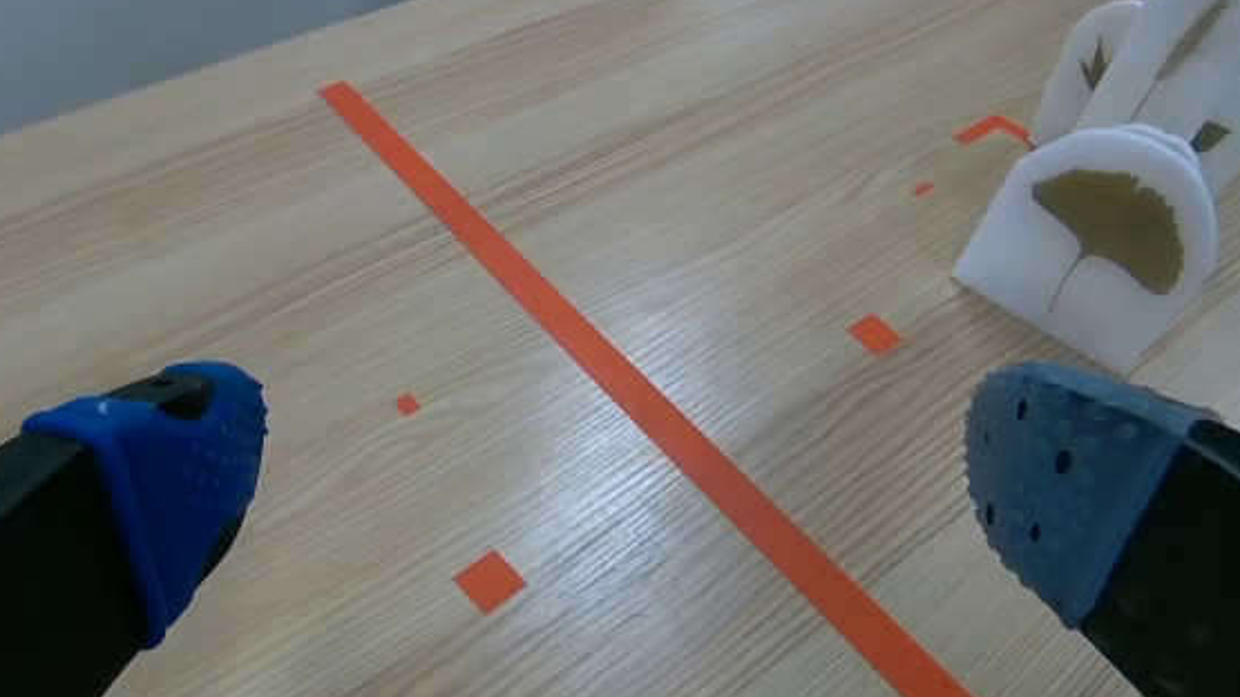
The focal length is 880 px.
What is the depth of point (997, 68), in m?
0.57
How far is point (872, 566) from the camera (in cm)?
33.5
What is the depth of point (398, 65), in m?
0.55
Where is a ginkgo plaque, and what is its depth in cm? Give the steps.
Location: (1111, 228)
Edge pixels: (1048, 331), (1158, 134)
Apparent span = √((1158 - 1048)² + (331 - 134)²) = 226 px
Physical span ≈ 10.1 cm
Depth = focal length · physical span / apparent span = 880 · 10.1 / 226 = 39.3 cm
